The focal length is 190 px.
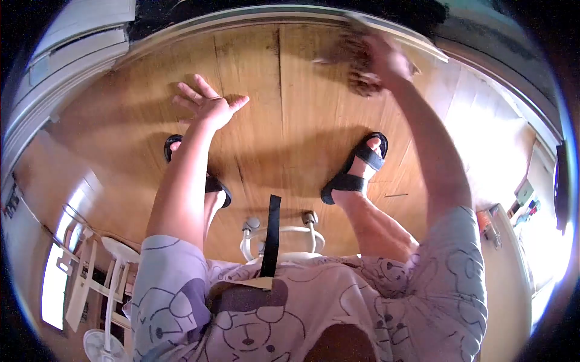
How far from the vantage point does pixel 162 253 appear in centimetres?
17.0

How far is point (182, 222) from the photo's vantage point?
8.69 inches

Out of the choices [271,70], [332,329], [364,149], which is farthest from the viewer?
[364,149]

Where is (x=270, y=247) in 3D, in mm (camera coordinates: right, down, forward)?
(-34, 132, 406)

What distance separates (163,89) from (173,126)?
0.098 meters

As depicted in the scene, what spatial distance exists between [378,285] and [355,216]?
0.634 ft

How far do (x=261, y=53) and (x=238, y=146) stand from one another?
0.239m

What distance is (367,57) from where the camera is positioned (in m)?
0.272

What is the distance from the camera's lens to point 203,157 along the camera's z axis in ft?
0.951

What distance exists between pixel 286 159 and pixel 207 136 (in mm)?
252

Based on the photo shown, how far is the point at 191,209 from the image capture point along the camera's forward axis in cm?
23.8

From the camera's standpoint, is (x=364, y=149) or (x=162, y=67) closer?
(x=162, y=67)

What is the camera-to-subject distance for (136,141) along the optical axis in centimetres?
37.3

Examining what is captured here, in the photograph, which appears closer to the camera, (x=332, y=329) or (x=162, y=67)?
(x=332, y=329)

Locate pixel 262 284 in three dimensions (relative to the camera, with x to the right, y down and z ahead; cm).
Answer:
(-3.3, 13.9, 24.5)

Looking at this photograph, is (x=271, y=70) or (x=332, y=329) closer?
(x=332, y=329)

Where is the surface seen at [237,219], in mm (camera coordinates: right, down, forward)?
(-189, 120, 712)

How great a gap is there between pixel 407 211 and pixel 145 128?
1.046 metres

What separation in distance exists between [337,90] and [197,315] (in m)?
0.460

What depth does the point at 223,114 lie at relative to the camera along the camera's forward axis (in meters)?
0.331

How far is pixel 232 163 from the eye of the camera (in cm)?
49.6

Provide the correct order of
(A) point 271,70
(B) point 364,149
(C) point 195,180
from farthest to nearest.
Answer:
(B) point 364,149, (A) point 271,70, (C) point 195,180

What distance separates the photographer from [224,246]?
96.1cm
